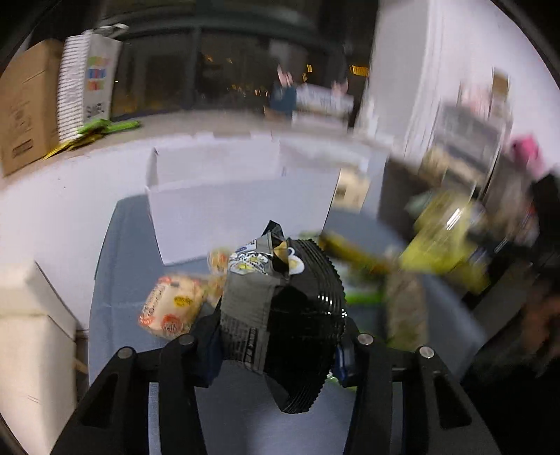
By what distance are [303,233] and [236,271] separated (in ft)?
0.990

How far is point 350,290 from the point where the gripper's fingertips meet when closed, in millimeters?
167

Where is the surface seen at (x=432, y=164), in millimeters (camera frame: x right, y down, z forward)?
(604, -303, 635)

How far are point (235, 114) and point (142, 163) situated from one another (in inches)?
18.37

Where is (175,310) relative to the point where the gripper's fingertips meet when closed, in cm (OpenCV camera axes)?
(-10.2, 3.4, 6.4)

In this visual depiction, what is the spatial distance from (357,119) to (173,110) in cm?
82.3

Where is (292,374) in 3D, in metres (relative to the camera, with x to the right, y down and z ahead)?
(0.007, 0.056, 0.079)

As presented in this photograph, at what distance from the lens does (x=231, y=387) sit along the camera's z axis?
0.574 ft

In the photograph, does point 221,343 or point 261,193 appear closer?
point 221,343

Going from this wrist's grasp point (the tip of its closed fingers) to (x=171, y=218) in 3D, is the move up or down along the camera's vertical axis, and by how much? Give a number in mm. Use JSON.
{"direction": "up", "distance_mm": 65}

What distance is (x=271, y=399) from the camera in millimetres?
172

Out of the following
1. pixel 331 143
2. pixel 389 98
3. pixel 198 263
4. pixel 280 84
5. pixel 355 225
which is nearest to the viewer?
pixel 198 263

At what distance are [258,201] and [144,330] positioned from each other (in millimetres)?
224

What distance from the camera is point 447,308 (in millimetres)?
290

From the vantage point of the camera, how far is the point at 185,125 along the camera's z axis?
49.0 centimetres

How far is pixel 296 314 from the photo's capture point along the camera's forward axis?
0.080 m

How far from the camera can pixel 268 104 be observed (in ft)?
2.991

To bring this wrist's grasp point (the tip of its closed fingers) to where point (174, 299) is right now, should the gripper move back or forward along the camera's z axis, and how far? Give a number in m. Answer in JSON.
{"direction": "forward", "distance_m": 0.076}

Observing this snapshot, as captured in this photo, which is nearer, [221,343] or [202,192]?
[221,343]

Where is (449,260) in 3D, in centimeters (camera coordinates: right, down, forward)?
(18.2, 1.9, 17.3)

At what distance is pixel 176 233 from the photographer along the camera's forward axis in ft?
0.868

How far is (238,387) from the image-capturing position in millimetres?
177

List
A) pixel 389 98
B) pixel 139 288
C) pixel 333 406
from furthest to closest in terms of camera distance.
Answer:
pixel 389 98 > pixel 139 288 > pixel 333 406

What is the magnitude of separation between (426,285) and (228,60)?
1.088 metres

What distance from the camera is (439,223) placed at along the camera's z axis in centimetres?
18.0

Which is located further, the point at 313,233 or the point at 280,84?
the point at 280,84
